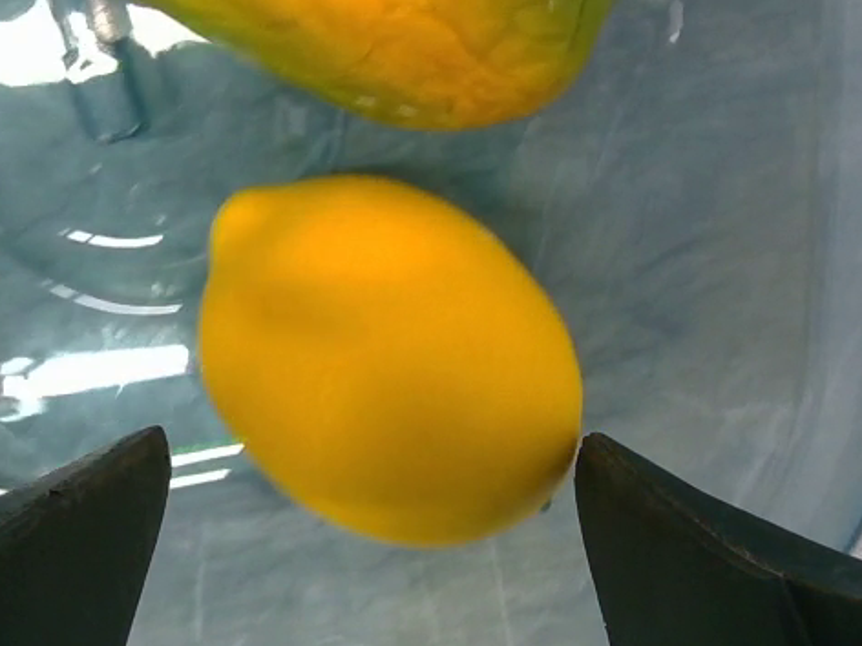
Question: Give your best guess for how wide the yellow lemon at 388,360 is. Report lengths in centimetres. Leave out the unit.
Answer: 7.8

